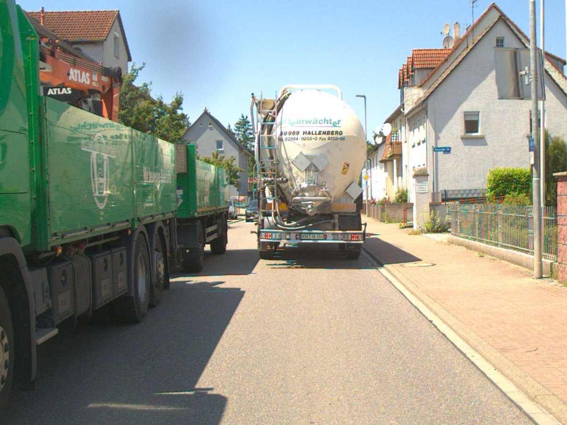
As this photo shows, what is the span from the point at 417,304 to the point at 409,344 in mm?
3027

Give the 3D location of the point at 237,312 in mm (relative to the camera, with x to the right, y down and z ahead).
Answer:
(-600, 1262, 10113)

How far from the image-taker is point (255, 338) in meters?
8.19

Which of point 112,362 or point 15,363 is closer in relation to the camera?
point 15,363

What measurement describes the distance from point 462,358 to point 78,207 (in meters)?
3.75

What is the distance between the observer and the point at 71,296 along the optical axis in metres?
6.65

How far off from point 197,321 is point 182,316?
484 millimetres

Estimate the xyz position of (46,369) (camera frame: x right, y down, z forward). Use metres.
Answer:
(-1.81, 1.14, 5.95)

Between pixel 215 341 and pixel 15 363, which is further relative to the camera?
pixel 215 341

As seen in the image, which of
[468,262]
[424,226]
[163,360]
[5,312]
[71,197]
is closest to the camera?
[5,312]

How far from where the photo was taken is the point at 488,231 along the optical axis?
1861 cm

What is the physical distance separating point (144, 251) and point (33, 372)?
406 cm

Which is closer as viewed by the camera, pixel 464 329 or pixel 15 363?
pixel 15 363

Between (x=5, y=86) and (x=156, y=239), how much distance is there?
607 cm

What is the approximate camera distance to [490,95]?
146ft

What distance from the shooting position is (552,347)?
24.3 feet

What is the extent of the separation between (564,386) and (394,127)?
53921mm

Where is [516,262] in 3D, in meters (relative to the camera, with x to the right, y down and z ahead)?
(4.81, 0.98, 15.62)

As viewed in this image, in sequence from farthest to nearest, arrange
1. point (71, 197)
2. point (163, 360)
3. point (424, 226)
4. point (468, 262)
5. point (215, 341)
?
point (424, 226), point (468, 262), point (215, 341), point (163, 360), point (71, 197)

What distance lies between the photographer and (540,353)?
729 cm

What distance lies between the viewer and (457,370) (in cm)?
683

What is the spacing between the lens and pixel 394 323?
30.5 ft

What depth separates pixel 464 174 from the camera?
4469cm
